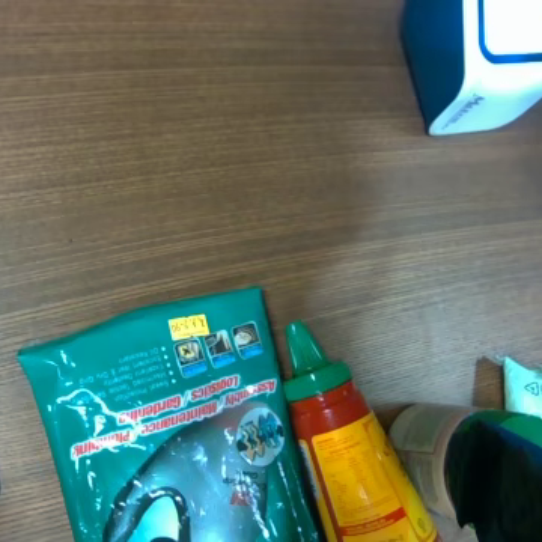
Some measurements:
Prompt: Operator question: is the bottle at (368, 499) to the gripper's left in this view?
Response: no

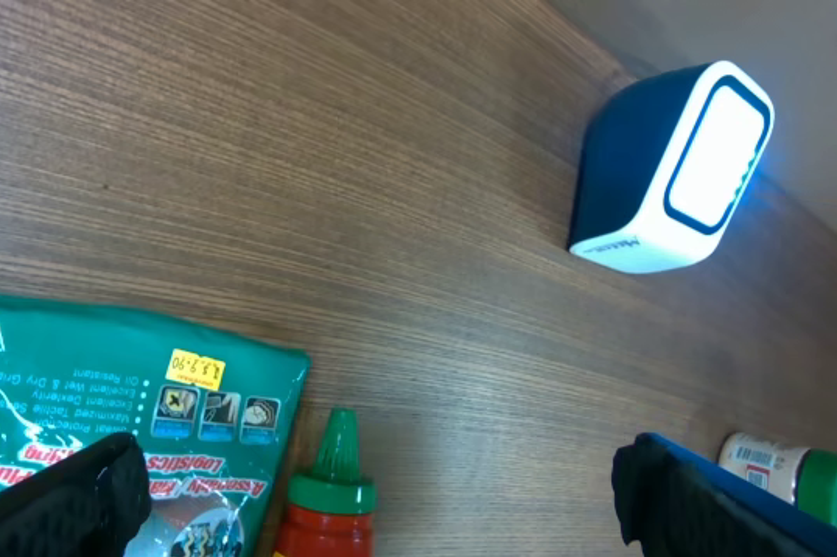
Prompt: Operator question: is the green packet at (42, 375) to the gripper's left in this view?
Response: yes

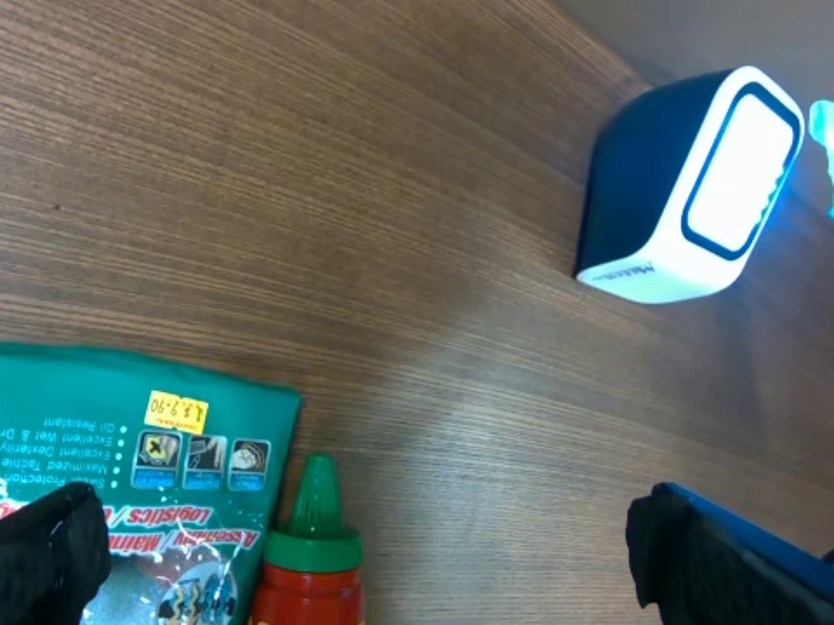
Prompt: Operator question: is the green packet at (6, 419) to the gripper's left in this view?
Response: yes

